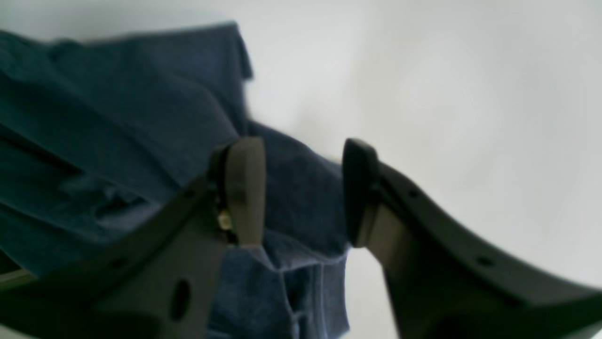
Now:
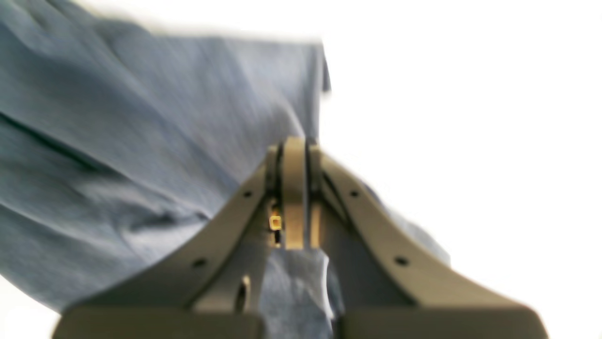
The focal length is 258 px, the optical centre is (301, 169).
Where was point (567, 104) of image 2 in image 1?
out of view
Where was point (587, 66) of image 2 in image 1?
out of view
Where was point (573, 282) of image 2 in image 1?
out of view
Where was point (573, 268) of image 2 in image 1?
out of view
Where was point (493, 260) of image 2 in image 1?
[593, 211]
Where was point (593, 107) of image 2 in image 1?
out of view
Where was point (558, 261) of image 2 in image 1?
out of view
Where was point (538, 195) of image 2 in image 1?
out of view
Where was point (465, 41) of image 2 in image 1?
out of view
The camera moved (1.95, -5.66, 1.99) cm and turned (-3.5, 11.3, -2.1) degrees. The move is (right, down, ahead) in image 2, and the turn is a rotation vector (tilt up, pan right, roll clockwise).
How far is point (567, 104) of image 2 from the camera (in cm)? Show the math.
Same point in image 1: out of view, so can't triangulate
Estimated depth ≈ 24.8 cm
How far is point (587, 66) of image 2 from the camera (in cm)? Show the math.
Same point in image 1: out of view, so can't triangulate
Estimated depth ≈ 24.9 cm
